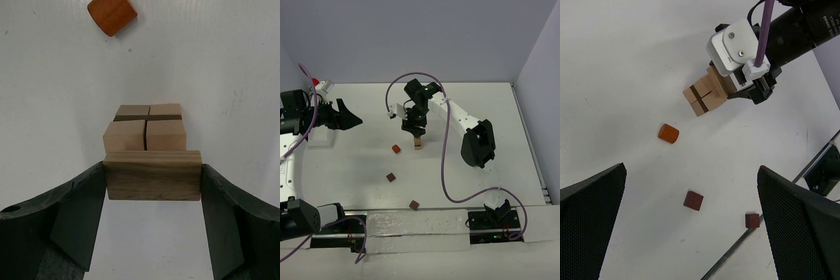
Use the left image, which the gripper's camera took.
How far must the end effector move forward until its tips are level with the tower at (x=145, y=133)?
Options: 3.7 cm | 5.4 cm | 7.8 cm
3.7 cm
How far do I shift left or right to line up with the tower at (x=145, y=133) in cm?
left 0.8 cm
